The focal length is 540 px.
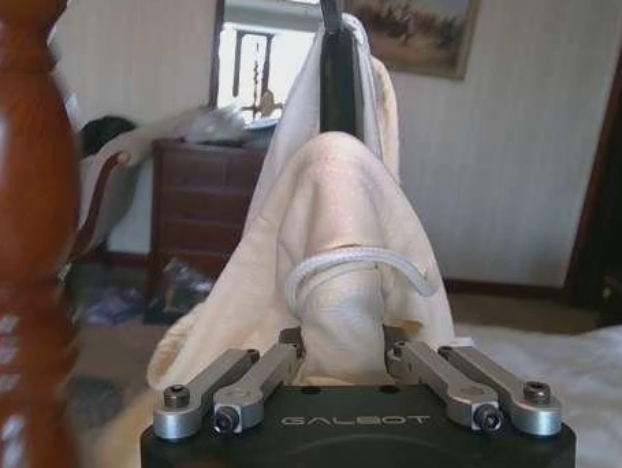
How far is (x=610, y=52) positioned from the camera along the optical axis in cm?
334.9

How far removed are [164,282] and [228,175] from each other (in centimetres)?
67.3

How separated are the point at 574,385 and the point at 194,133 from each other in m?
2.188

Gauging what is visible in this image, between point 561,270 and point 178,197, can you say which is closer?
point 178,197

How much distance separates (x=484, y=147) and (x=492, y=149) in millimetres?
59

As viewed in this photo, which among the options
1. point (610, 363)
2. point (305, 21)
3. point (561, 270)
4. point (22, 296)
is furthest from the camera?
point (561, 270)

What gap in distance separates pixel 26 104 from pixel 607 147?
147.80 inches

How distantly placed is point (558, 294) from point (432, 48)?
74.85 inches

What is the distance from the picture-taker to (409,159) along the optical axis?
11.267 feet

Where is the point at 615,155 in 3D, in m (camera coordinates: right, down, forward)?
(1.937, -0.502, 3.387)

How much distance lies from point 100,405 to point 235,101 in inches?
74.03

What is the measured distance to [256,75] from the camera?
3.180m

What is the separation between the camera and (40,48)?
301 millimetres

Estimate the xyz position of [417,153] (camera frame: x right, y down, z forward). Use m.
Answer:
(0.683, -0.515, 3.432)

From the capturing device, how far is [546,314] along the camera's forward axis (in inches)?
138.64

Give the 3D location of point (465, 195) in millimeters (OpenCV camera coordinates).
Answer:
(1014, -259, 3527)

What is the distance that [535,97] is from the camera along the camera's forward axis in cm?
339.1

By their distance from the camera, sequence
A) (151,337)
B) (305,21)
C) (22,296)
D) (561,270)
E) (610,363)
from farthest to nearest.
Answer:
1. (561,270)
2. (305,21)
3. (151,337)
4. (610,363)
5. (22,296)

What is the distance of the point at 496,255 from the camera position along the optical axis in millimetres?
3656

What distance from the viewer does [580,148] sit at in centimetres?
350.4

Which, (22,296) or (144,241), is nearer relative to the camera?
(22,296)

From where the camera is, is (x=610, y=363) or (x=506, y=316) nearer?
(x=610, y=363)

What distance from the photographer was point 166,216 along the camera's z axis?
2.940 meters
